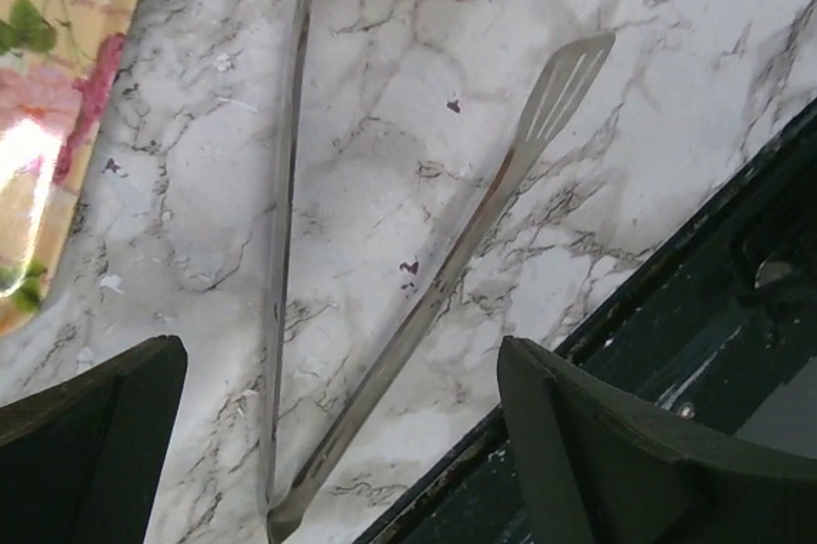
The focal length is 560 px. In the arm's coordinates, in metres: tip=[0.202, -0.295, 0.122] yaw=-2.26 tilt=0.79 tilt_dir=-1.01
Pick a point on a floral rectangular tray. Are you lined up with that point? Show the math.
Floral rectangular tray: at (12, 37)
Going straight down, the gripper lands at: (274, 290)
Error right in the image ≈ -0.096 m
Error up in the image ≈ 0.099 m
Image right, in the arm's axes = (cos(yaw), sin(yaw)) = (cos(-2.26), sin(-2.26)) = (-0.636, -0.772)
Image up, in the arm's axes = (-sin(yaw), cos(yaw)) = (0.772, -0.636)
Move = error right × image right + error up × image up = -0.096 × (-0.636, -0.772) + 0.099 × (0.772, -0.636) = (0.137, 0.011) m
Target = tip + move = (0.202, -0.295) + (0.137, 0.011) = (0.339, -0.284) m
Distance to move = √(0.137² + 0.011²) = 0.137 m
Lined up (within 0.02 m)? 0.137 ≥ 0.02, so no
